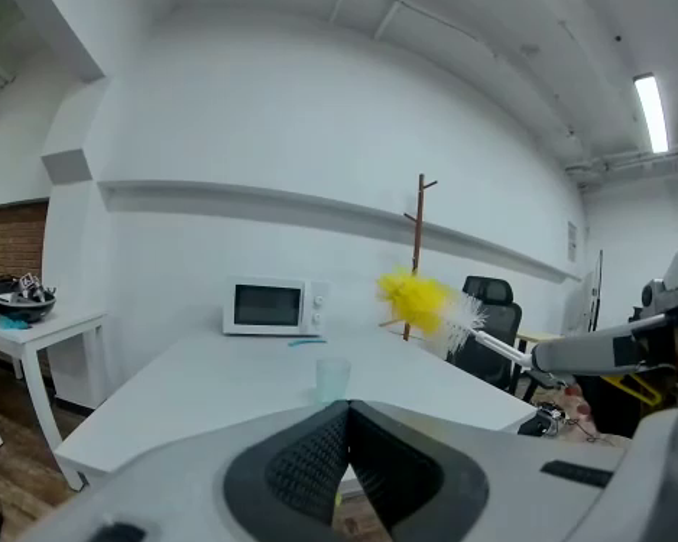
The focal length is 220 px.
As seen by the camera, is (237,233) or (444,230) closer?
(237,233)

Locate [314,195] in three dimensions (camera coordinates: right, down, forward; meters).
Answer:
(-0.136, -0.418, 1.187)

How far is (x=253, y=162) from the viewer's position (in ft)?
3.588

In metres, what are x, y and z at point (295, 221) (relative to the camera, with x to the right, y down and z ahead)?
(-0.258, -0.296, 1.289)

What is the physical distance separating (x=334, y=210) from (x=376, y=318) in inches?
29.73

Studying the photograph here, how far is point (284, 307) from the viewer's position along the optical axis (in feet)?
2.848

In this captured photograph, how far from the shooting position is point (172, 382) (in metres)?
0.405

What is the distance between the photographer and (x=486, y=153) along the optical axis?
1598 mm

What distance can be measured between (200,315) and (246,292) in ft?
1.821

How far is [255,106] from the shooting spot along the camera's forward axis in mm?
1085

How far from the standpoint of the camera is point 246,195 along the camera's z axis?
1211mm

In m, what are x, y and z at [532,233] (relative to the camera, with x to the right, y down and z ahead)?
(1.995, -0.438, 1.811)

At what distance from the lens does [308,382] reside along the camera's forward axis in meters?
0.524

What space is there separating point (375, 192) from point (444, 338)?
123.7 centimetres

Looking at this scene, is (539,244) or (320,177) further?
(539,244)

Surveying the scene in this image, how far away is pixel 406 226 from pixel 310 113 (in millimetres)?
963

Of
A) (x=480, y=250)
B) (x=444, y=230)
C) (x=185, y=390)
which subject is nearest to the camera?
(x=185, y=390)

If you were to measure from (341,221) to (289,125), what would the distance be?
2.152 ft

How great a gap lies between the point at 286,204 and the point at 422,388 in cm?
117.4

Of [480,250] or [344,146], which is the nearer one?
[344,146]

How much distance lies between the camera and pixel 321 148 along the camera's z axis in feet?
3.931

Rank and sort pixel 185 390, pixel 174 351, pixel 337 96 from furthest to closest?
1. pixel 337 96
2. pixel 174 351
3. pixel 185 390

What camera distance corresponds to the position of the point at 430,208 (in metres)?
1.405
